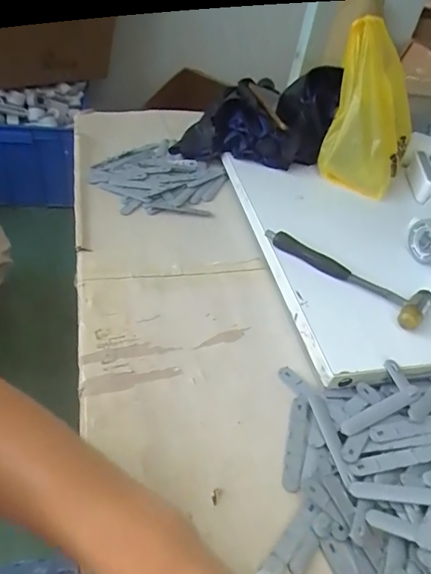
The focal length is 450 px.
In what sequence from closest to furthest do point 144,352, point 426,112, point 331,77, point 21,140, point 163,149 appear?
point 144,352 < point 331,77 < point 163,149 < point 426,112 < point 21,140

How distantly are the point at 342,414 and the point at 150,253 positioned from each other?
0.300m

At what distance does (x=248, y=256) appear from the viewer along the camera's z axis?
0.604 meters

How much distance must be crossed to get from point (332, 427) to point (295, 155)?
42.7 centimetres

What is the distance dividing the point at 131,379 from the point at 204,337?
0.095m

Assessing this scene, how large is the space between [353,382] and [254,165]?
38.1 centimetres

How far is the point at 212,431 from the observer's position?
428 mm

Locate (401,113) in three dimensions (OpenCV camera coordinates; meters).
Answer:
(0.275, -0.256, 0.665)

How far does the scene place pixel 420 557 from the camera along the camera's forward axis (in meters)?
0.347

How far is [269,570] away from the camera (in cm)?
34.7

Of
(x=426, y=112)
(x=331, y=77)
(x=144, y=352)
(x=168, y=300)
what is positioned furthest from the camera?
(x=426, y=112)

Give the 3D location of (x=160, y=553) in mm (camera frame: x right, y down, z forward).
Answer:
(-27, 130, 218)

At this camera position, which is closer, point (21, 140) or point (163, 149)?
point (163, 149)

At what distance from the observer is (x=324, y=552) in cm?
36.2

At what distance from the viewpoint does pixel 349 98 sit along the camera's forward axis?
2.088ft

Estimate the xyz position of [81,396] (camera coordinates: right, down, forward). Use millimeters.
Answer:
(-131, 108, 440)

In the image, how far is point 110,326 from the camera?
0.502 m

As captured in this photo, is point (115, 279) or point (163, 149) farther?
point (163, 149)

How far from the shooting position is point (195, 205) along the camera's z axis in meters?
0.683

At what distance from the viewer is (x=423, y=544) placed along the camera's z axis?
35.1 cm

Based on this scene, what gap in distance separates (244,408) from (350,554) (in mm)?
152

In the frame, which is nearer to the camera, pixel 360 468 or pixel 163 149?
pixel 360 468
